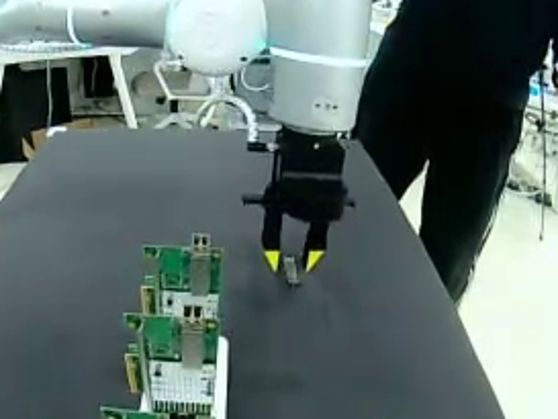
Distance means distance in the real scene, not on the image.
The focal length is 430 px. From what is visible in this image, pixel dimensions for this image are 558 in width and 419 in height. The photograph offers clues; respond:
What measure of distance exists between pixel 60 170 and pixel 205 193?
0.284m

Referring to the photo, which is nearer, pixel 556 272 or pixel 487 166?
pixel 487 166

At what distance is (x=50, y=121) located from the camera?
233.6cm

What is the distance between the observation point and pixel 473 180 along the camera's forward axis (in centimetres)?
100.1

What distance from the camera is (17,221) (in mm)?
583

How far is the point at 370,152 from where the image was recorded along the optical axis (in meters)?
1.130

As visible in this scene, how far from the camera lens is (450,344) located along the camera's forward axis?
1.536 ft

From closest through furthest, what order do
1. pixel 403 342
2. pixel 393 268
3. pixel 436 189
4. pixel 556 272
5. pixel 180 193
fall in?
pixel 403 342 → pixel 393 268 → pixel 180 193 → pixel 436 189 → pixel 556 272

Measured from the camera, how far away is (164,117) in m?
2.640

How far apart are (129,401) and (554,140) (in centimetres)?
338.7

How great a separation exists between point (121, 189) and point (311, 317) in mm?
389

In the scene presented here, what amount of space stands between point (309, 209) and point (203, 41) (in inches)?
8.09

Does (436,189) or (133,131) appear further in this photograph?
(436,189)

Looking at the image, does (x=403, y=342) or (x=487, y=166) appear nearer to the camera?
(x=403, y=342)

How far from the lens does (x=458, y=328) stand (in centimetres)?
49.3

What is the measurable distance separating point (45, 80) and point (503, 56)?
2351mm

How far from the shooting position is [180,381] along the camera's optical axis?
298mm

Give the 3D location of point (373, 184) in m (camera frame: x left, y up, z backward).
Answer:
(-0.171, 0.048, -0.779)

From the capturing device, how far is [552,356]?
4.938ft

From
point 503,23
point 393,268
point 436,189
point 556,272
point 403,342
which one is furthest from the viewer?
point 556,272

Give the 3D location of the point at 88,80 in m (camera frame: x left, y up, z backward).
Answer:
(1.402, 1.037, -2.990)

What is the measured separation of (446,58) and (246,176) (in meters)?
0.542

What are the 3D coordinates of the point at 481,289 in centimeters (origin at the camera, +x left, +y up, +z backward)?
(-93.5, -32.7, -180.8)
